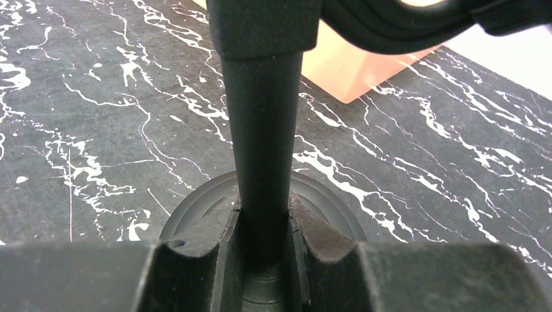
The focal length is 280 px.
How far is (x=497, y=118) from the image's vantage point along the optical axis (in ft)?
1.105

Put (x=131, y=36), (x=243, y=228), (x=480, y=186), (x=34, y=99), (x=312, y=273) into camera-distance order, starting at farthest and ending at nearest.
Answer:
(x=131, y=36) > (x=480, y=186) > (x=34, y=99) > (x=243, y=228) > (x=312, y=273)

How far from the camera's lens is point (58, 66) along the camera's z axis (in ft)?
0.771

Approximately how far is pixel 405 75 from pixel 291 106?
1.159 feet

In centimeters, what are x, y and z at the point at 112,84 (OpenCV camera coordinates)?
(-13.3, -6.2, 23.3)

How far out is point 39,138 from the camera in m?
0.184

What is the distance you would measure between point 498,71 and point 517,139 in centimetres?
20.4

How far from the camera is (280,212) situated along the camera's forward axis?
0.100m

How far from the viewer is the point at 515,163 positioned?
280mm

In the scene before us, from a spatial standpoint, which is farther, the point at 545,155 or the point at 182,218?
the point at 545,155

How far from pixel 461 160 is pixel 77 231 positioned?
0.310 metres

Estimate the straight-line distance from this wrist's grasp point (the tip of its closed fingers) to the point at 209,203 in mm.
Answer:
34

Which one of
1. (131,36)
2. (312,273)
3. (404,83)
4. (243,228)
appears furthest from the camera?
(404,83)

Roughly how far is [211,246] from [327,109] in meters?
0.226

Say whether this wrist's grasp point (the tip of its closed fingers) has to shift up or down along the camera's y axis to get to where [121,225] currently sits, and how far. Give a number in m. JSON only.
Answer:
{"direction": "down", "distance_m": 0.020}

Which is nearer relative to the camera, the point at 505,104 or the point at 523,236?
the point at 523,236

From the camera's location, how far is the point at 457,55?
0.451 metres

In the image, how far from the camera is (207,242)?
0.076 metres

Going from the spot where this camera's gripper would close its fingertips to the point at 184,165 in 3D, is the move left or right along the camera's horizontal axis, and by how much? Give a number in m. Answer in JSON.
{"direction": "left", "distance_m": 0.057}

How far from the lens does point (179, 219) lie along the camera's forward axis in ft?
0.498

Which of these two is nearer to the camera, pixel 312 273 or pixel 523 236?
pixel 312 273

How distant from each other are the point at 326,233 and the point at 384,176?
162 mm

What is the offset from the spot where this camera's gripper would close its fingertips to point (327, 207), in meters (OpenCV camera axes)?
(0.036, 0.012, 0.020)

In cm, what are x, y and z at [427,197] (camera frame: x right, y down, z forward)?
(12.5, 3.1, 22.2)

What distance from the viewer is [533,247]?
21.1 cm

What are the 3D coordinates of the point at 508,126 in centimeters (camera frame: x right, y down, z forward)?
(28.2, -3.9, 32.9)

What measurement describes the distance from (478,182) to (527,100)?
250mm
